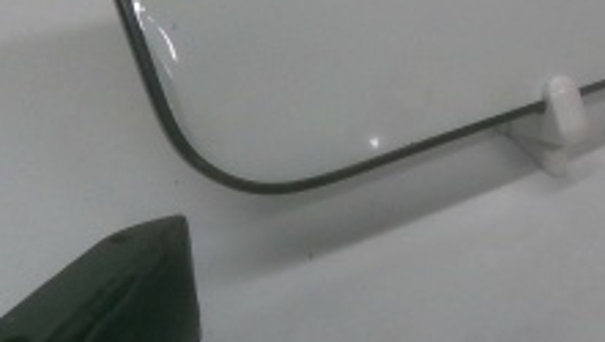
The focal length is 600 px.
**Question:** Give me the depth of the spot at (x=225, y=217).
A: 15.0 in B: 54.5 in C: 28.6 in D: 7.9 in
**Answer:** D: 7.9 in

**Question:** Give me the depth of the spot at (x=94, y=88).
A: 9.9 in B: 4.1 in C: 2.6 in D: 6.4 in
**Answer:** A: 9.9 in

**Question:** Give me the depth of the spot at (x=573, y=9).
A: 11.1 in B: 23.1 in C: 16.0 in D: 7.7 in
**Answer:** D: 7.7 in

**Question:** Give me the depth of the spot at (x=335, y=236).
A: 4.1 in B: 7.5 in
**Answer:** B: 7.5 in

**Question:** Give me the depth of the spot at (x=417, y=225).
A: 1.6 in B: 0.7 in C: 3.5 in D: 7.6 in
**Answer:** D: 7.6 in

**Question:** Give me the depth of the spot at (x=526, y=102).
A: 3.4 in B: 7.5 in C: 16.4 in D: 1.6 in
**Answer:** B: 7.5 in

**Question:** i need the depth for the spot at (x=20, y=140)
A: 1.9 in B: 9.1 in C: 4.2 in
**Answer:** B: 9.1 in

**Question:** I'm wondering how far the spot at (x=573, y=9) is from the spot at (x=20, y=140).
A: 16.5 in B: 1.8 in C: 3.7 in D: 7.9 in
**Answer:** D: 7.9 in

